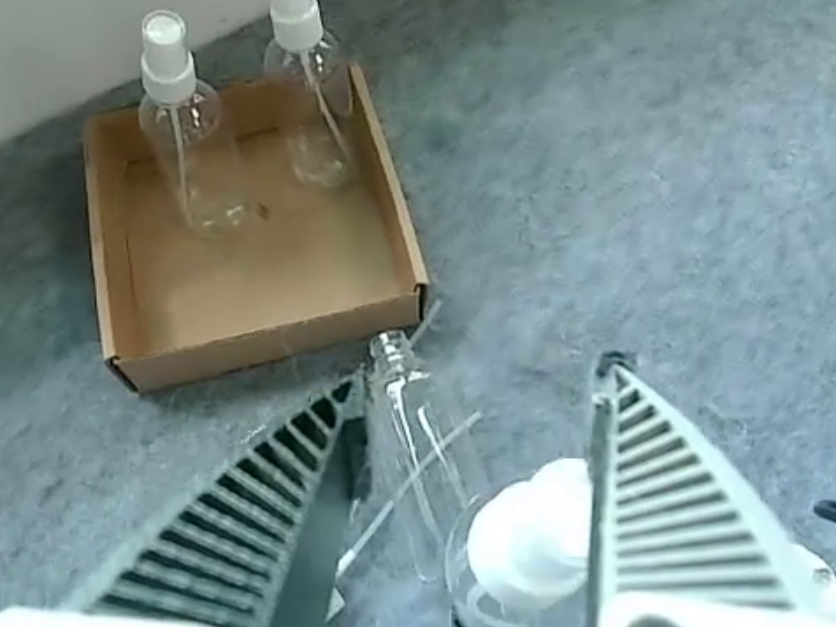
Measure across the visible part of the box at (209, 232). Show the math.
True size: about 15.5 cm
Endpoints: (93, 261), (400, 186)
Size in pixels = sqrt((400 - 93)^2 + (261 - 186)^2) = 316 px
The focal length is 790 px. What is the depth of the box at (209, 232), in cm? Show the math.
Distance = focal length * true size / size in pixels = 790 * 15.5 / 316 = 38.8 cm
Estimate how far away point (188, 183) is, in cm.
40.5
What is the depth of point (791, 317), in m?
0.41
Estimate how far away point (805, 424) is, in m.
0.38
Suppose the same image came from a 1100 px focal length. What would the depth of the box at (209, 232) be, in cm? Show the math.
Distance = focal length * true size / size in pixels = 1100 * 15.5 / 316 = 54.0 cm
